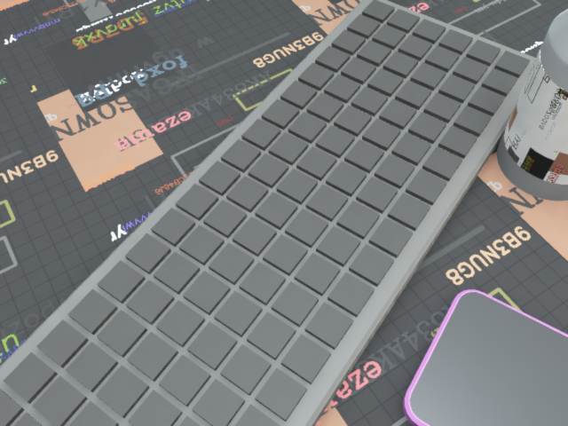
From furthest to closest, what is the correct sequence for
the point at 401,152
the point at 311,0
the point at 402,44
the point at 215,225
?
the point at 311,0 > the point at 402,44 > the point at 401,152 > the point at 215,225

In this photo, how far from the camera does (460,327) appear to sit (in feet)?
0.875

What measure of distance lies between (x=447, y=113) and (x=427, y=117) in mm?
13

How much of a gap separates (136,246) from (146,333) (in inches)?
1.82

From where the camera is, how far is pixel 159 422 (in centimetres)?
23.8

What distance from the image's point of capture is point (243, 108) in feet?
1.182

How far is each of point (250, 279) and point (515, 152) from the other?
0.159 m

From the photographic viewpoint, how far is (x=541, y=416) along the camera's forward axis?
0.798ft

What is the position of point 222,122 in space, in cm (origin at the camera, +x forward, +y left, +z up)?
(35.4, 3.8, 5.6)

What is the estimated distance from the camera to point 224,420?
238 millimetres

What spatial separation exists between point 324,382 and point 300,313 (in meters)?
0.033

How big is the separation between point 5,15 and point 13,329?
256 mm

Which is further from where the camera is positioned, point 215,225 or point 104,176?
point 104,176

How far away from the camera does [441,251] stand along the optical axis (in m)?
0.299

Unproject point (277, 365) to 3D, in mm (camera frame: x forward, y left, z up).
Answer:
(253, 3, -67)

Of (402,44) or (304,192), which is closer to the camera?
(304,192)

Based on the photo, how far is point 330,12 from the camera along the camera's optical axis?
411 millimetres

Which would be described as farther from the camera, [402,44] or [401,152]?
[402,44]

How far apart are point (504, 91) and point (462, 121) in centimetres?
3.6

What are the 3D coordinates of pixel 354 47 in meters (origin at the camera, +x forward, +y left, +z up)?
(0.364, -0.045, 0.106)

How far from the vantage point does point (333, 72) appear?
1.155 feet

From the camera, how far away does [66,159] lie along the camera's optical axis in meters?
0.341

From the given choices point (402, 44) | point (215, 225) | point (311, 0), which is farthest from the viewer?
point (311, 0)
